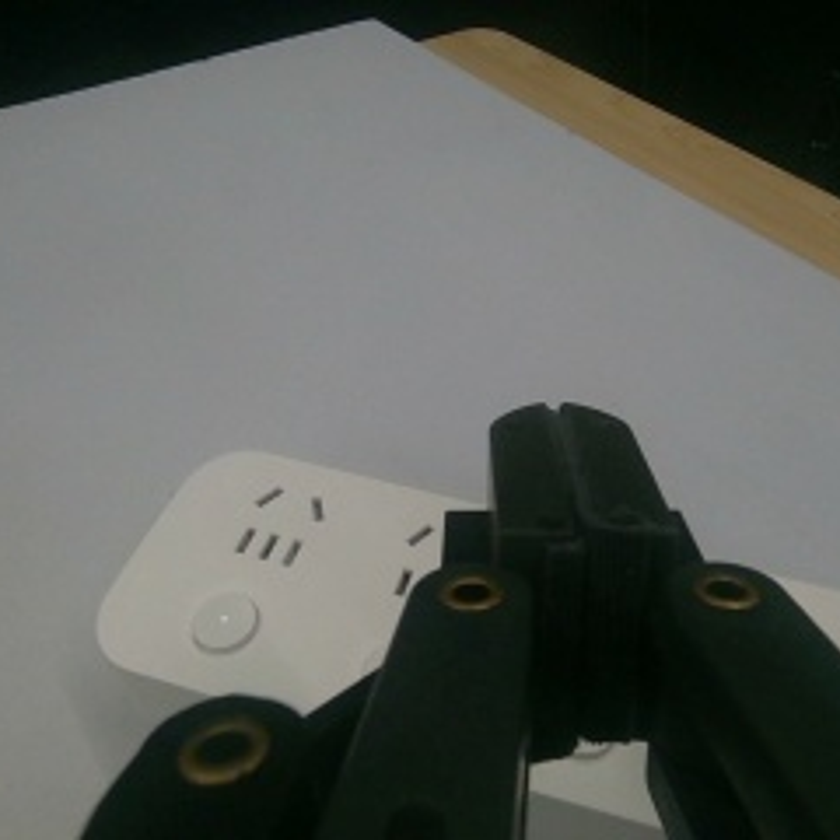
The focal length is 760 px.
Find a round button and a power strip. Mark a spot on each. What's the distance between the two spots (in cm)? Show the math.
Round button: at (229, 617), depth ≈ 17.6 cm
Power strip: at (288, 551), depth ≈ 19.1 cm
Offset in the image plane ≈ 1.6 cm
Depth offset = 19.1 - 17.6 = 1.5 cm
Total distance = √(offset in the image plane² + depth offset²) = √(1.6² + 1.5²) = 2.2 cm
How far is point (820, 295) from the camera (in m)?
0.327
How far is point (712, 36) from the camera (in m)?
1.584
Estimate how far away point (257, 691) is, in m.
0.166
